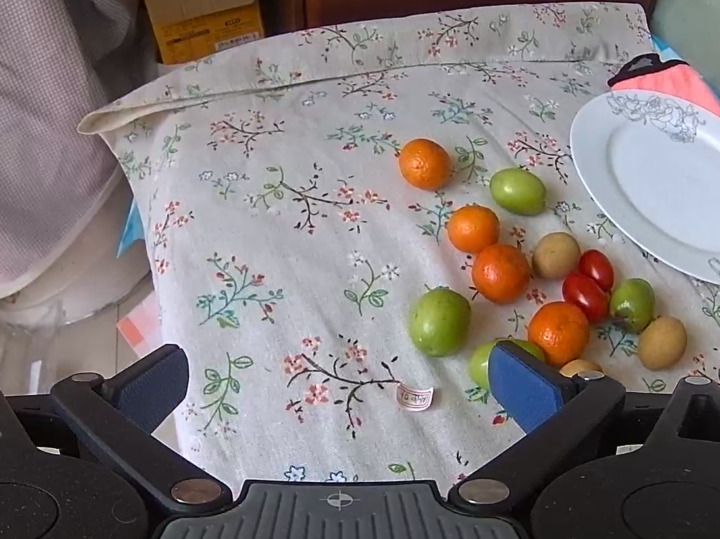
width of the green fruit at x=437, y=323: 2.9 centimeters
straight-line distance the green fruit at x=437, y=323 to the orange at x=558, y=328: 5.9 centimeters
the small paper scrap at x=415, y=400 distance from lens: 22.1 centimeters
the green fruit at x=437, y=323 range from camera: 22.3 centimeters
